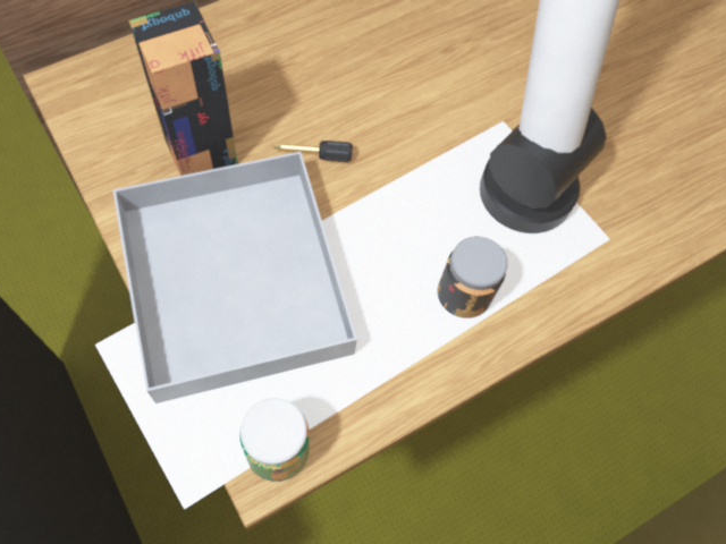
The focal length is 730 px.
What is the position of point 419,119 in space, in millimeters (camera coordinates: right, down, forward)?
(76, -207, 989)

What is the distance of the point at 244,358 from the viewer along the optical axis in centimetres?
82.3

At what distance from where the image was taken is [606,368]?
1.842 m

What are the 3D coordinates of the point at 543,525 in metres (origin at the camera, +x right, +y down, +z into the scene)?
(0.410, 0.576, 1.668)

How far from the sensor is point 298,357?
790 mm

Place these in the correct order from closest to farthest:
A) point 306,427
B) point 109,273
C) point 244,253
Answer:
point 306,427 → point 244,253 → point 109,273

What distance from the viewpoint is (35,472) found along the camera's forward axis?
3.358ft

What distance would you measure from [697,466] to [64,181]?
1775 millimetres

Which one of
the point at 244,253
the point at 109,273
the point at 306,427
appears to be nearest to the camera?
the point at 306,427

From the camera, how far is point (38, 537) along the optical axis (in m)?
0.887

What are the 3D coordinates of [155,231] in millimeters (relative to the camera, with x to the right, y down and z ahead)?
(-254, -50, 885)

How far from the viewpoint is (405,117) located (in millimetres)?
989

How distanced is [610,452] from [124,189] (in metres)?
1.358

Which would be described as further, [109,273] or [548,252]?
[109,273]

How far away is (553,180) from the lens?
2.654 ft

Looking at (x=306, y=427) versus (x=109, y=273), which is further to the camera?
(x=109, y=273)

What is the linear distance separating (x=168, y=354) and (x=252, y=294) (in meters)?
0.119

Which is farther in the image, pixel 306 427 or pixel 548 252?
pixel 548 252

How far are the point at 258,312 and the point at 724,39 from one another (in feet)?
2.617

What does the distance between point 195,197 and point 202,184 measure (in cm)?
2.8

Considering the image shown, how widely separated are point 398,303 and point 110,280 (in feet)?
3.958

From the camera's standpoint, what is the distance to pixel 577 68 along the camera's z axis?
2.327ft

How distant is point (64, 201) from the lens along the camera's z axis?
194.7 centimetres
